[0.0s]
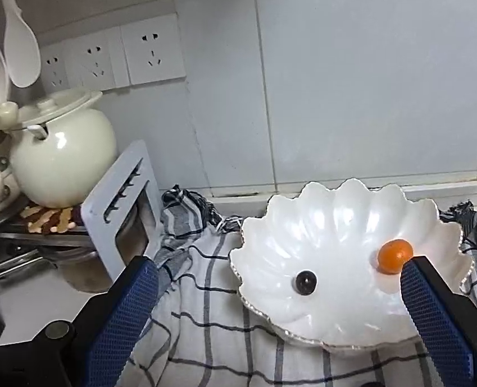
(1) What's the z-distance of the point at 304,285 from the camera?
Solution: about 40.0 centimeters
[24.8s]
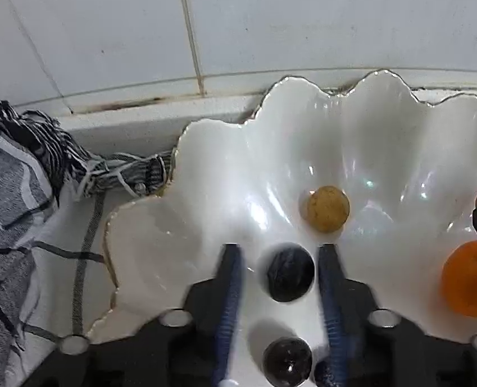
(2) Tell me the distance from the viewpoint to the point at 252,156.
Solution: about 19.3 centimeters
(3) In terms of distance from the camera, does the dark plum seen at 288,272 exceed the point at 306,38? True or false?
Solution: false
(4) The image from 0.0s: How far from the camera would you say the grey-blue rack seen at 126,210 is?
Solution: about 42.8 centimeters
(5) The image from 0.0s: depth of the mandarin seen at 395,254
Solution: about 39.0 centimeters
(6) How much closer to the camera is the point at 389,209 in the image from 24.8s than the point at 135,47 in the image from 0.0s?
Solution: 22.7 centimeters
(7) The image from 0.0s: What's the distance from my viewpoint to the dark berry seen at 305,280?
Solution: about 40.1 centimeters
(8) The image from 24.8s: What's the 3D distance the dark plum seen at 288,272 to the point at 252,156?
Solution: about 9.8 centimeters
